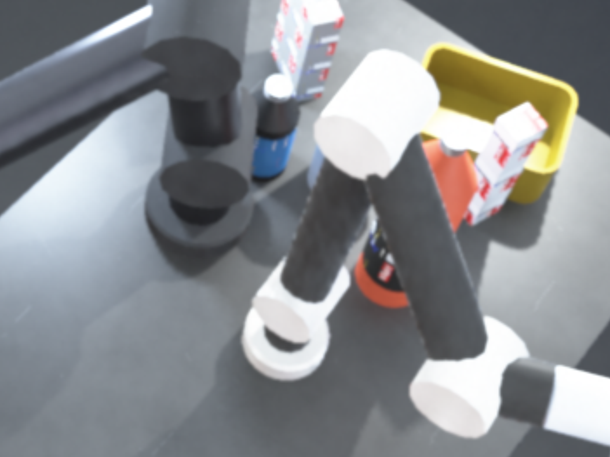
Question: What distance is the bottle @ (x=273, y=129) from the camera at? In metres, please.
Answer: 1.52

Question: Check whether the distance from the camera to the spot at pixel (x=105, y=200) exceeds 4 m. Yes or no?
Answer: No.

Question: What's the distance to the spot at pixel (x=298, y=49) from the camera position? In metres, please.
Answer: 1.63

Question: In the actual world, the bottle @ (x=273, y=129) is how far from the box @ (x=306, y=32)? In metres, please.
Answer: 0.14

